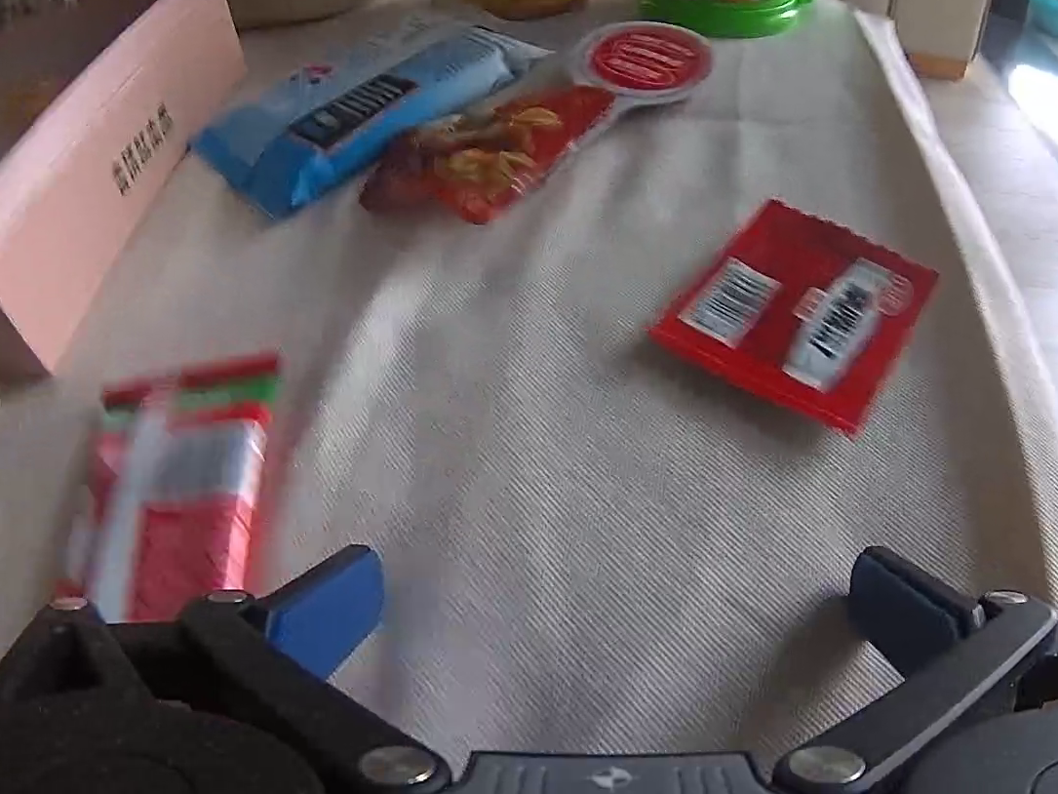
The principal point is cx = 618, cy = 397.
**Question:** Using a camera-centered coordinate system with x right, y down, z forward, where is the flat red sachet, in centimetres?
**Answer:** (5.2, -2.0, 19.8)

